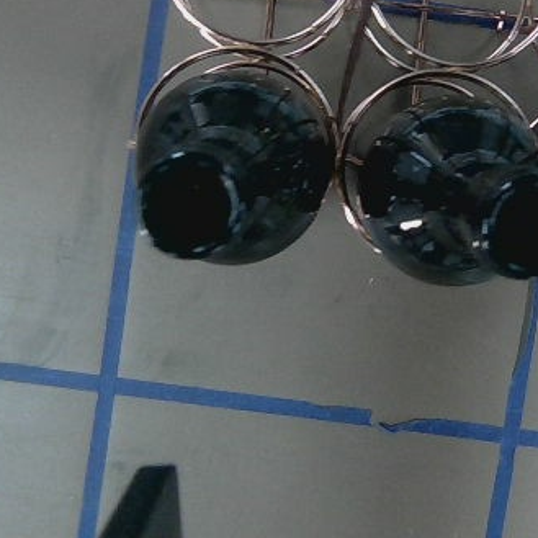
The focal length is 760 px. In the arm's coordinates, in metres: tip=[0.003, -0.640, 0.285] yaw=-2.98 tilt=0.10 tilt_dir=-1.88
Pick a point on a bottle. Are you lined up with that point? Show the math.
Bottle: at (234, 161)
Spot straight below the gripper: (350, 296)
Error right in the picture ≈ -0.037 m
Error up in the picture ≈ 0.069 m
Picture right, in the arm's axes = (cos(yaw), sin(yaw)) = (cos(-2.98), sin(-2.98)) = (-0.987, -0.161)
Picture up, in the arm's axes = (-sin(yaw), cos(yaw)) = (0.161, -0.987)
Move = error right × picture right + error up × picture up = -0.037 × (-0.987, -0.161) + 0.069 × (0.161, -0.987) = (0.048, -0.062) m
New position = tip + move = (0.003, -0.640) + (0.048, -0.062) = (0.051, -0.702) m
Distance to move = √(0.048² + (-0.062)²) = 0.078 m
Lined up (within 0.02 m)? 0.078 ≥ 0.02, so no
